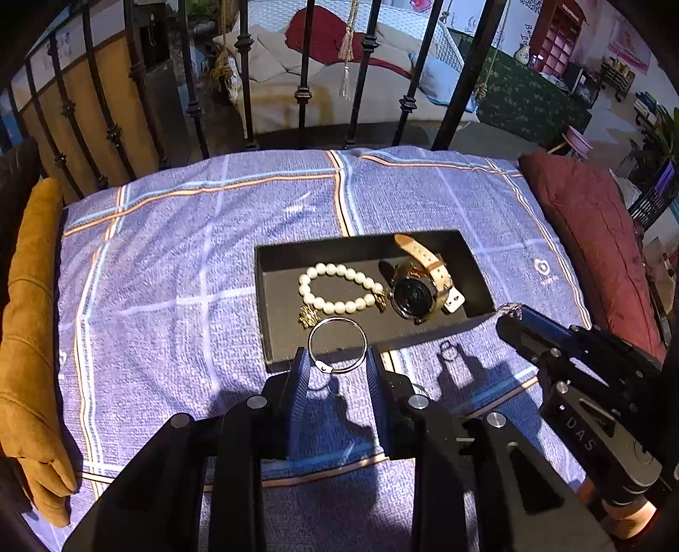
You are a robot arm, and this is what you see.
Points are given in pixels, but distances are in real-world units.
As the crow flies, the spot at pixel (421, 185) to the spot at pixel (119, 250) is 0.39 m.
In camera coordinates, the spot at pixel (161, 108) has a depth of 0.63 m.
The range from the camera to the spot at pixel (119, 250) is 0.22 m.
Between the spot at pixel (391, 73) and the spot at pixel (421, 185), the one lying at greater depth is the spot at pixel (391, 73).
